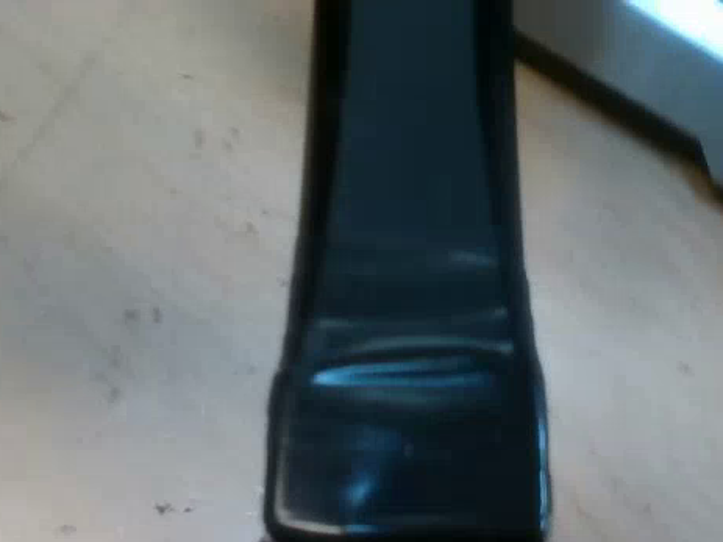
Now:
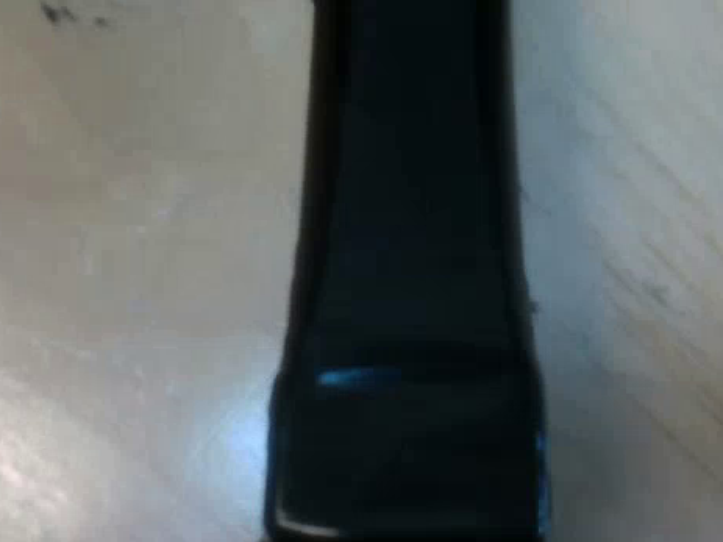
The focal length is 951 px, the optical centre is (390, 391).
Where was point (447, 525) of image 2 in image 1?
moved
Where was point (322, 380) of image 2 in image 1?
moved
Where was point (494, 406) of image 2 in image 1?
moved
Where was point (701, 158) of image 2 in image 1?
out of view
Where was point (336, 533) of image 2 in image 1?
moved
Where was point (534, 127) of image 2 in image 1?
out of view
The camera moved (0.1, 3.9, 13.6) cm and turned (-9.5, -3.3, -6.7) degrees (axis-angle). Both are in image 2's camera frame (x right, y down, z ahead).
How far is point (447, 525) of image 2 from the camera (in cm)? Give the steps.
Match in image 1: it moved, so can't triangulate
Depth by eye ~ 8.8 cm
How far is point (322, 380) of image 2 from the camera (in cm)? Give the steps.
Match in image 1: it moved, so can't triangulate
Depth by eye ~ 9.2 cm
